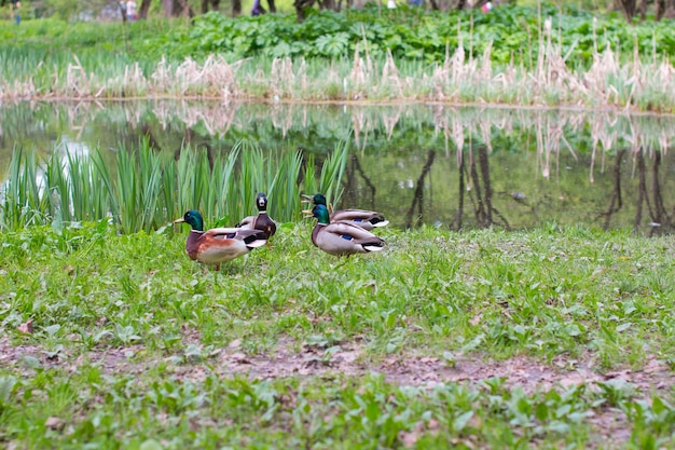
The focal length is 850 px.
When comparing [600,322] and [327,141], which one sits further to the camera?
[327,141]

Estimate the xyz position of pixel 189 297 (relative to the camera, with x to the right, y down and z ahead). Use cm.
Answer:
(-91, 45, 525)

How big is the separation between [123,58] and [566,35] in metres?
11.2

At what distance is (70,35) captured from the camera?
3166 centimetres

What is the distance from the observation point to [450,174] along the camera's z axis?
38.2 feet

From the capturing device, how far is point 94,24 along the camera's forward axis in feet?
118

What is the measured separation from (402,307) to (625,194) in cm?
647

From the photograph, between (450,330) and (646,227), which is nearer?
(450,330)

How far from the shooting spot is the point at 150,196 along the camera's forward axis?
24.0 ft

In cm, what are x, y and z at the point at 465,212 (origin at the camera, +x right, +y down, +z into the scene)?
(141, -14, 942)

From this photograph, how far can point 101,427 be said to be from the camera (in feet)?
11.4

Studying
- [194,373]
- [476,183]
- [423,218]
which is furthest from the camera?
[476,183]

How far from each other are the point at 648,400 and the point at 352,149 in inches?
394

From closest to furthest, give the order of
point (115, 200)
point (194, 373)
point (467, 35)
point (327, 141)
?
point (194, 373)
point (115, 200)
point (327, 141)
point (467, 35)

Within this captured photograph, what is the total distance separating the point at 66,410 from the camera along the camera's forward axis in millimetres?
3730

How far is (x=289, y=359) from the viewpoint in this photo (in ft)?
14.4

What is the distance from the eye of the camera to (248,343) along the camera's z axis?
4496 mm

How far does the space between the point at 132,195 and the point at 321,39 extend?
15.6 metres

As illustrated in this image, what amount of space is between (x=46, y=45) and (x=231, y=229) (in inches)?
989

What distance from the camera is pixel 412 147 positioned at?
13875 mm

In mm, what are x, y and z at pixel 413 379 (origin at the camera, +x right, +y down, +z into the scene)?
(367, 744, 4109)

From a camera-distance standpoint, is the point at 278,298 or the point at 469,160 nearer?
the point at 278,298

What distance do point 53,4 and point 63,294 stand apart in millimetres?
46294
